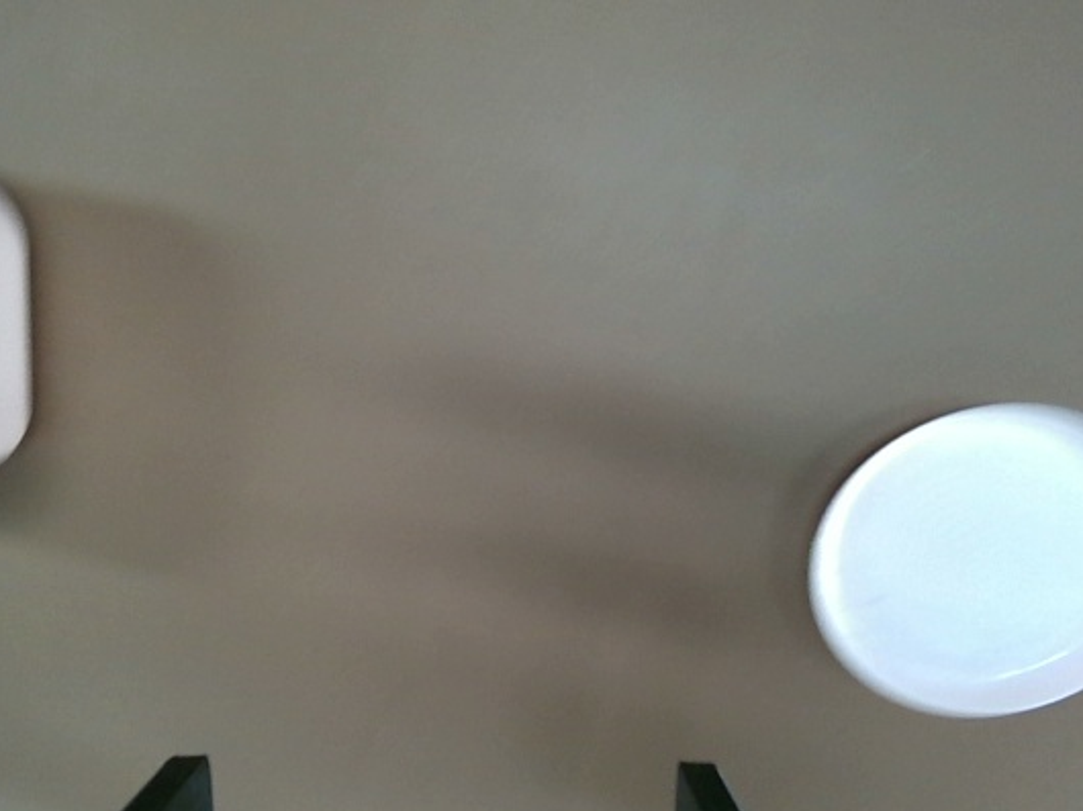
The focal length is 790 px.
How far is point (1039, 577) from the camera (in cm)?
45.7
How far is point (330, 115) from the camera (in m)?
0.47
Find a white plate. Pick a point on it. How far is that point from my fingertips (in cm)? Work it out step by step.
Where the fingertips would meet: at (451, 781), depth ≈ 16.4 cm
White plate: at (981, 570), depth ≈ 46.2 cm
Ahead = object depth − fingertip depth = 46.2 − 16.4 = 29.8 cm
Right of the fingertips ≈ 29.2 cm
Down from the fingertips ≈ -1.4 cm
Distance = √(ahead² + right² + down²) = √(29.8² + 29.2² + (-1.4)²) = 41.7 cm
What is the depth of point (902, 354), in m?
0.45
